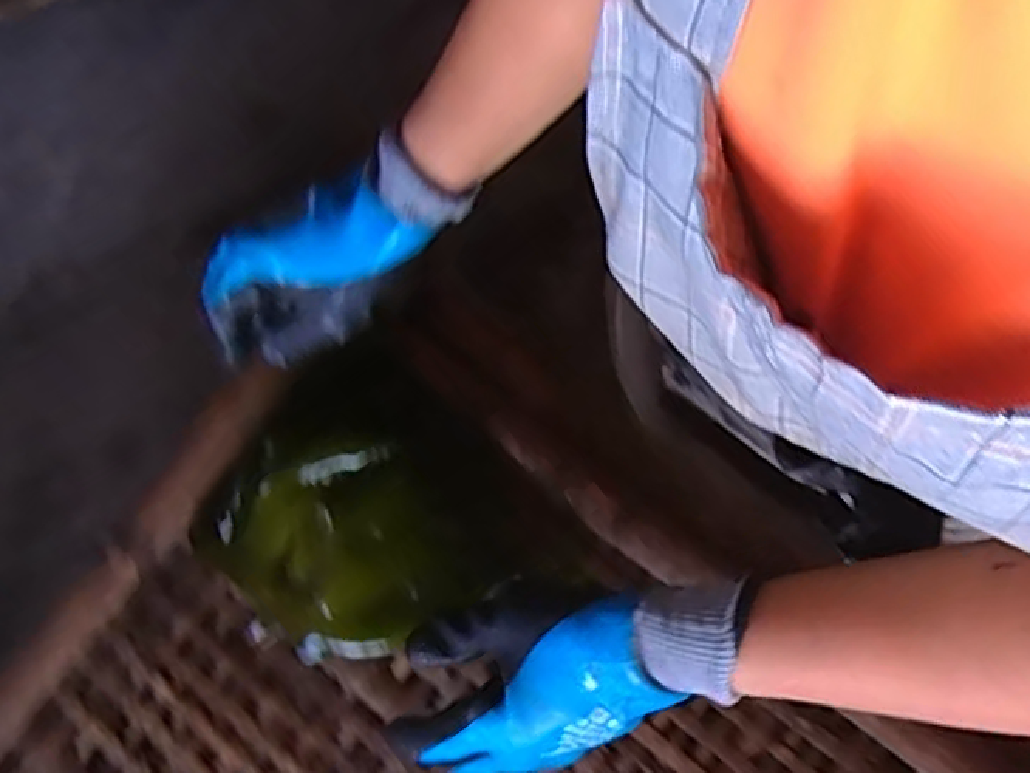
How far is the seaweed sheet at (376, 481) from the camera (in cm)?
53.7
